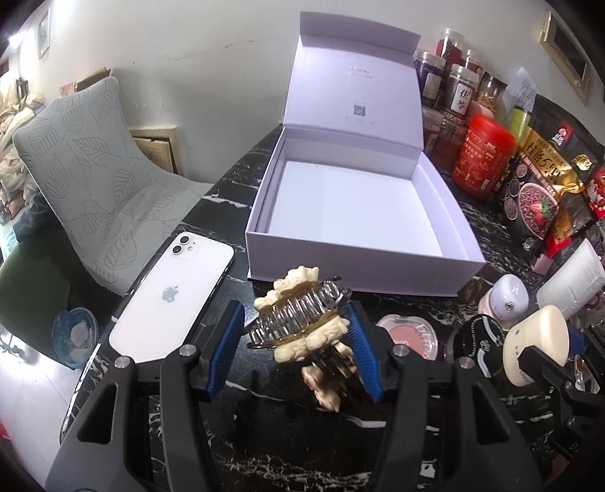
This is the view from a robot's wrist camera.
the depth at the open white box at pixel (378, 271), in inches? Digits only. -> 7.3
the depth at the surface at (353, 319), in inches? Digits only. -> 4.0
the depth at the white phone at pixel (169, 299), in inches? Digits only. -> 7.1
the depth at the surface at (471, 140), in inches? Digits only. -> 12.1
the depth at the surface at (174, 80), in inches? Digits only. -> 21.8
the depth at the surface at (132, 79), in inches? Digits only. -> 22.0
